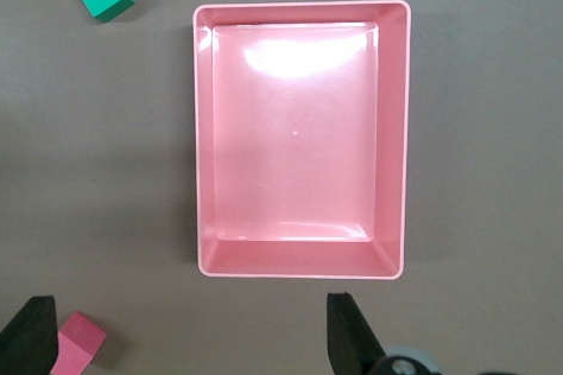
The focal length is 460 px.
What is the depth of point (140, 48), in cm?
62.9
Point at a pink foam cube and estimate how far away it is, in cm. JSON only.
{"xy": [81, 338], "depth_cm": 64.9}
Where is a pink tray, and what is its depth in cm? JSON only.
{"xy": [303, 81], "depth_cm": 61.4}
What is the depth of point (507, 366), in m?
0.64
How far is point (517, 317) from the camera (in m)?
0.63
